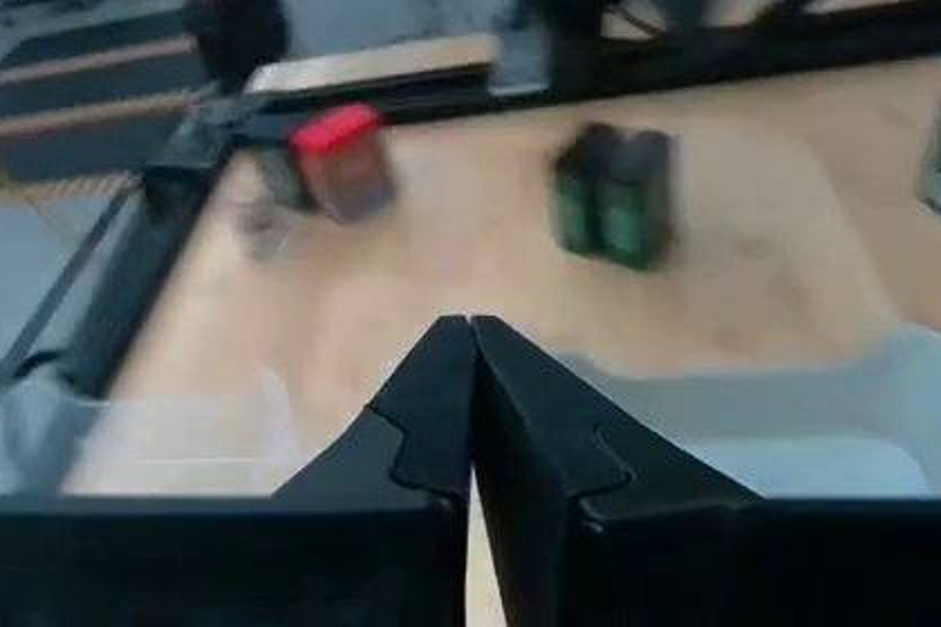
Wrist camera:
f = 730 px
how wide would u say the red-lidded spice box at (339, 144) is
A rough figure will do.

Roughly 7 cm.

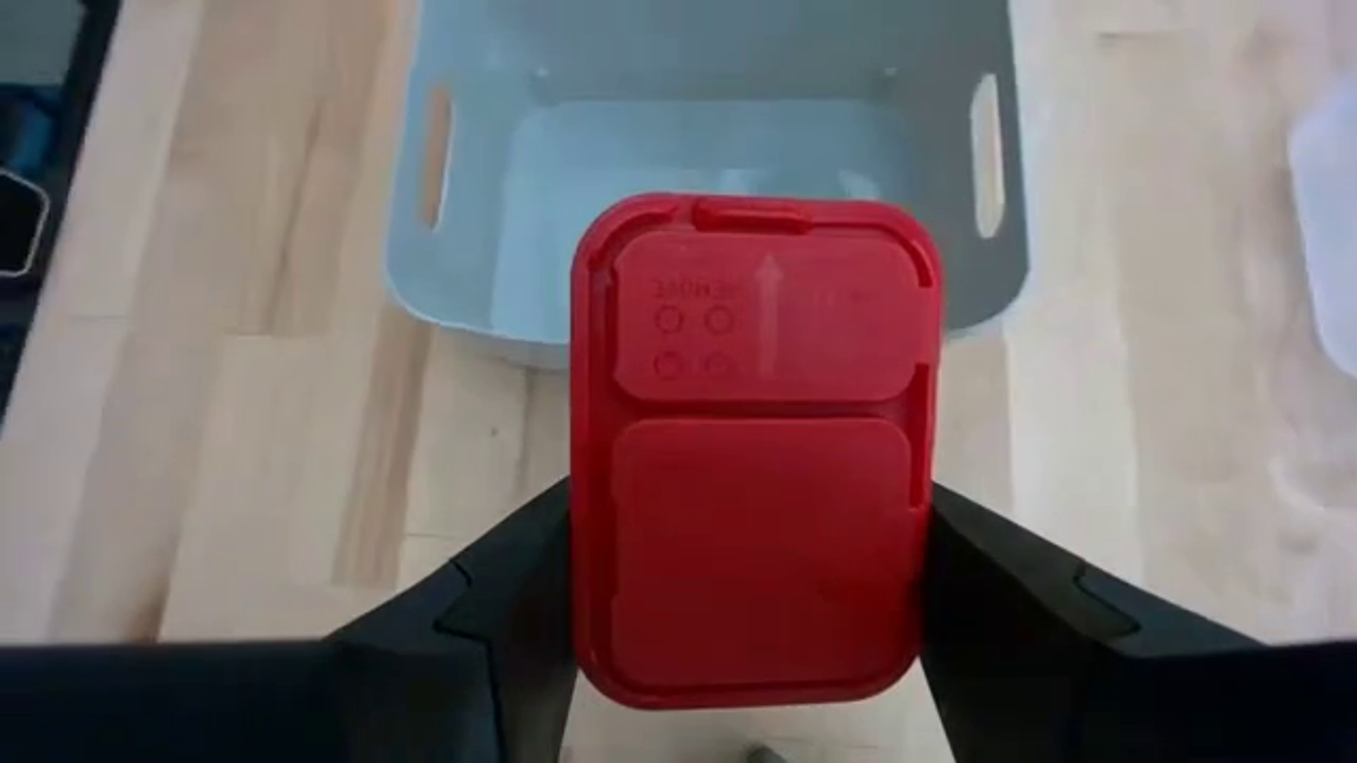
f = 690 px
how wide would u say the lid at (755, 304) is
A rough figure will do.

Roughly 4 cm.

